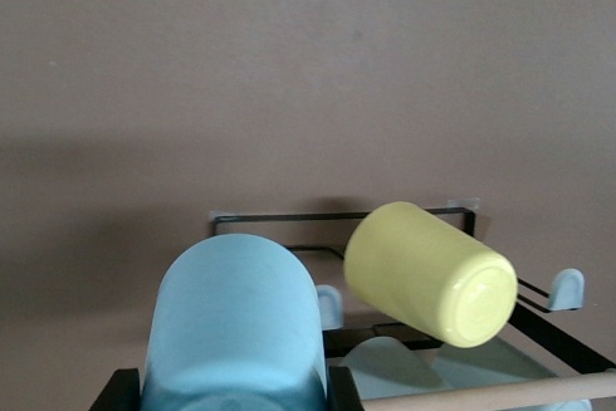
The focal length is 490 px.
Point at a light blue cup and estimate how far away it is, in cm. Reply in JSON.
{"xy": [233, 410], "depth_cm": 12.9}
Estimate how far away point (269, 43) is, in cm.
37.1
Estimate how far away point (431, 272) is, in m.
0.278
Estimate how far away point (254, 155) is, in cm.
38.9
